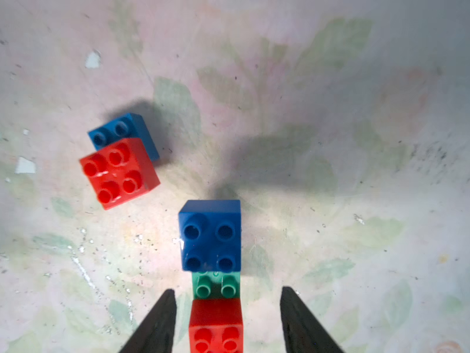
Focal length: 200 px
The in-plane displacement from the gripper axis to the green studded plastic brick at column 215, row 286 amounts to 0.006 m to the left and 0.026 m down.
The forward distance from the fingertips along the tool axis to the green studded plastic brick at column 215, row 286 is 0.024 m.
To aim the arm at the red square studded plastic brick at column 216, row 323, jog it 0.005 m to the left and 0.031 m down.
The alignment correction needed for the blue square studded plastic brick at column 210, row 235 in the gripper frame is 0.007 m to the left and 0.021 m up.
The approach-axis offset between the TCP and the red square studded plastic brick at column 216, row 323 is 0.005 m.
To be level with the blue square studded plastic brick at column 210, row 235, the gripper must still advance 0.015 m.
